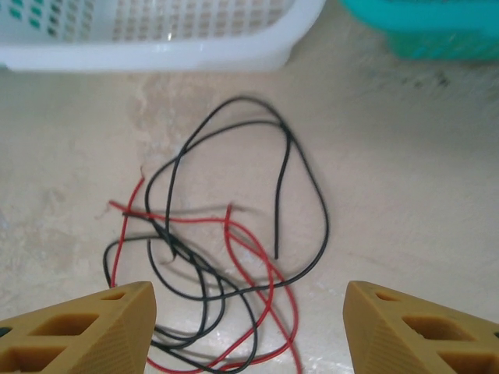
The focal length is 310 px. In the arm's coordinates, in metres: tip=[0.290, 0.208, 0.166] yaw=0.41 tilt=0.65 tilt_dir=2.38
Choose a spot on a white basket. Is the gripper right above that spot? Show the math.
White basket: pixel (157, 54)
Spot straight below the gripper: (306, 252)
Gap right in the image ≈ -0.066 m
Gap up in the image ≈ 0.114 m
Image right, in the arm's axes = (cos(yaw), sin(yaw)) = (cos(0.41), sin(0.41)) = (0.917, 0.399)
Image up, in the arm's axes = (-sin(yaw), cos(yaw)) = (-0.399, 0.917)
Move = gap right × image right + gap up × image up = -0.066 × (0.917, 0.399) + 0.114 × (-0.399, 0.917) = (-0.106, 0.078) m
Target = tip + move = (0.290, 0.208) + (-0.106, 0.078) = (0.184, 0.286) m
Length of the move = √((-0.106)² + 0.078²) = 0.132 m
Lined up (within 0.02 m)? 0.132 ≥ 0.02, so no
